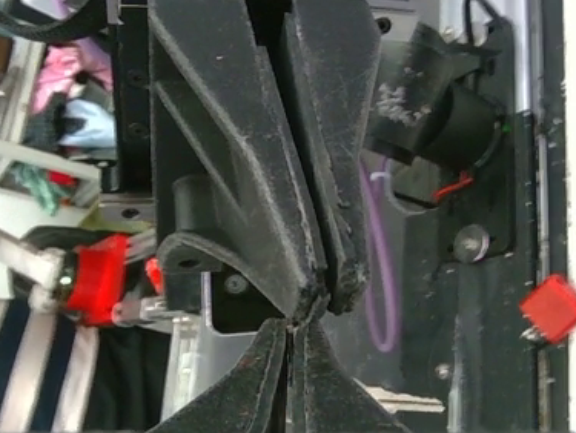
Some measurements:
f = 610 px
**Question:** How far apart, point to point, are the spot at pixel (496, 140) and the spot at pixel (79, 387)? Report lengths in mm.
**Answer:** roughly 813 millimetres

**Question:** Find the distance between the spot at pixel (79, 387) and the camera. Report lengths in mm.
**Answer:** 997 millimetres, roughly.

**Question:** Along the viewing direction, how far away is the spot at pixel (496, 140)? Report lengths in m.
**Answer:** The spot at pixel (496, 140) sits about 0.457 metres away.

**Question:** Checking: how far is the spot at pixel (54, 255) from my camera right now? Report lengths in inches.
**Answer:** It's 41.5 inches away.

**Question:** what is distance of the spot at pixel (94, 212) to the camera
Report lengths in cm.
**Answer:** That's 223.9 centimetres.

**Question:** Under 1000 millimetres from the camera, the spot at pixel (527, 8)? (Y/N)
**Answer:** Y

